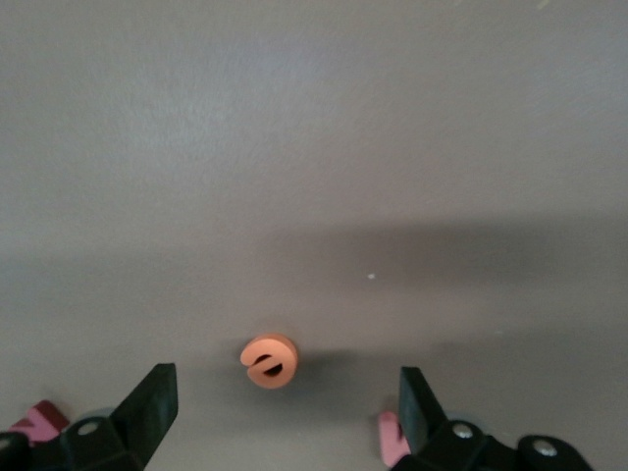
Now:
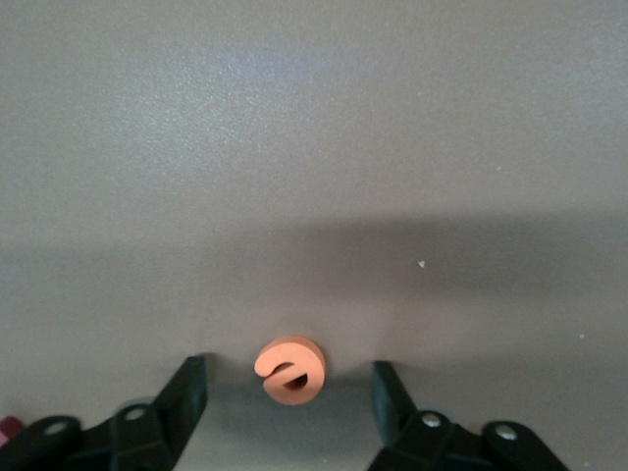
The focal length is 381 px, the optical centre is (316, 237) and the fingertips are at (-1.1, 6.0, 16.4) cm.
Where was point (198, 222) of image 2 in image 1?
[194, 226]
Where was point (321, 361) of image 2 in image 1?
[293, 354]
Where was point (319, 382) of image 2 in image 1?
[292, 369]
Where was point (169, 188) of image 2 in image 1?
[166, 192]
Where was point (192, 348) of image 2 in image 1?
[183, 341]
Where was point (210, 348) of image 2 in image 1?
[201, 341]
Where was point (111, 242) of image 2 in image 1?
[108, 245]
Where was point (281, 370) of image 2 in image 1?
[261, 361]
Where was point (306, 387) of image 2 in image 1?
[281, 373]
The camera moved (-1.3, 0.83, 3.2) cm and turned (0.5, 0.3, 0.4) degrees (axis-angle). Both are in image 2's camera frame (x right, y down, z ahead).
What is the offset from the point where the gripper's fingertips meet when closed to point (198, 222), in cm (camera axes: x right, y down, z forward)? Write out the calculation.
Match in image 1: (194, 226)
Lens distortion: small
Corrected for the turn = (194, 226) rotated by (-0.5, -0.3, -0.4) degrees = (192, 230)
Shift in y = 230 - 222 = 8 px, too small to triangulate
Depth by eye ~ 14.7 cm
Right of the camera = (x - centre x) * depth / focal length = (198 - 316) * 14.7 / 381 = -4.6 cm
Down from the camera = (y - centre y) * depth / focal length = (222 - 237) * 14.7 / 381 = -0.6 cm
From the fingertips = (right, down, depth) - fingertips = (-4.6, -0.6, 14.7) - (-1.1, 6.0, 16.4) = (-3.5, -6.6, -1.7) cm
If I closed now, would that point be between the fingertips? no
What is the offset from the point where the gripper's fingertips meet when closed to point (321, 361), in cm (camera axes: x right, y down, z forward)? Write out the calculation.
Match in image 1: (293, 354)
Lens distortion: small
Corrected for the turn = (293, 354) rotated by (-0.5, -0.3, -0.4) degrees = (292, 358)
Shift in x = 292 - 321 = -29 px
Pixels from centre = 292 - 316 = -24 px
Depth = (focal length * move right - pixels from centre * move ahead) / shift = (381 * (-1.3) - (-24) * 3.2) / (-29) = (-495.3 - (-76.8)) / (-29) = -418.5 / (-29) = 14.4 cm
Right of the camera = (x - centre x) * depth / focal length = (321 - 316) * 14.4 / 381 = 0.2 cm
Down from the camera = (y - centre y) * depth / focal length = (361 - 237) * 14.4 / 381 = 4.7 cm
From the fingertips = (right, down, depth) - fingertips = (0.2, 4.7, 14.4) - (-1.1, 6.0, 16.4) = (1.3, -1.3, -2.0) cm
If I closed now, would that point be between the fingertips? maybe
